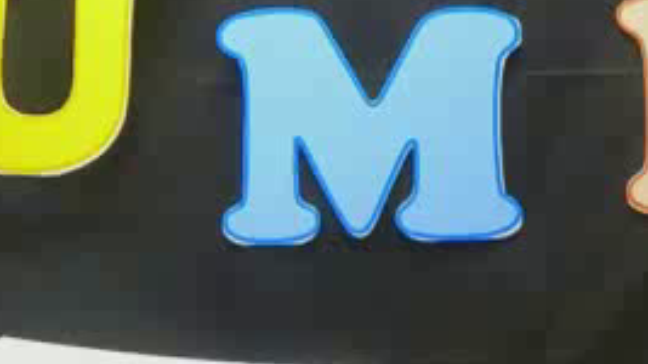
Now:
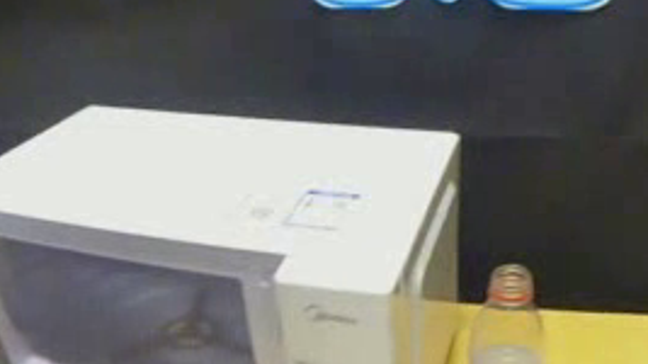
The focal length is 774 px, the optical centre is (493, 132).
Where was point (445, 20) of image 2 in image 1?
[358, 255]
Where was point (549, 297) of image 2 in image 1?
out of view
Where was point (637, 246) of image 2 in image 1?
out of view
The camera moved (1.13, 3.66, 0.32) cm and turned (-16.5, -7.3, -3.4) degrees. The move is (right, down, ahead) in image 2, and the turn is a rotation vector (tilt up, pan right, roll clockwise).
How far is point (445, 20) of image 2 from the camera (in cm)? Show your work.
Same point in image 1: (358, 255)
Lens distortion: too large to triangulate
Depth by eye: about 88.4 cm
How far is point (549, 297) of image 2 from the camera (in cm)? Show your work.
Same point in image 1: out of view, so can't triangulate
Depth by eye: about 97.0 cm
